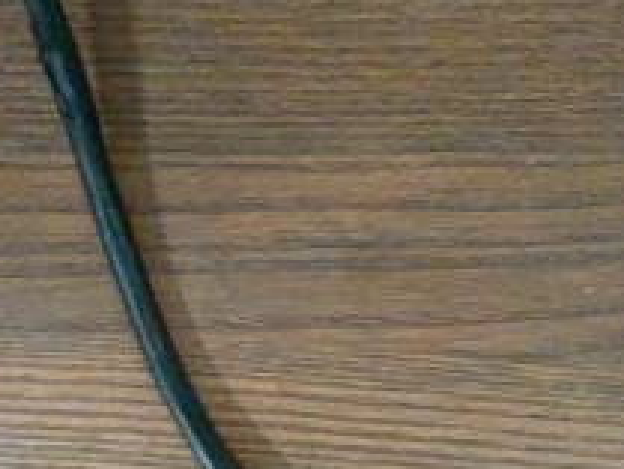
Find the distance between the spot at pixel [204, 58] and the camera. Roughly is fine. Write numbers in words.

Seven inches.

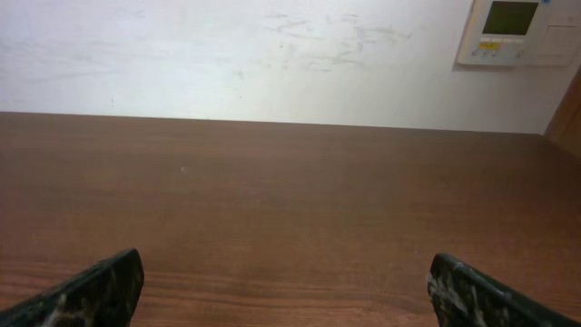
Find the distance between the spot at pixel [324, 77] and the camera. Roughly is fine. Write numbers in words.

Twenty-three inches.

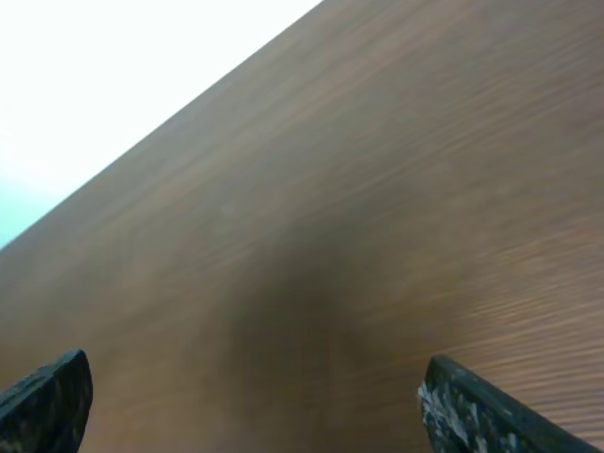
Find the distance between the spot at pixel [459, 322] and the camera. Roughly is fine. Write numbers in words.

Eight inches.

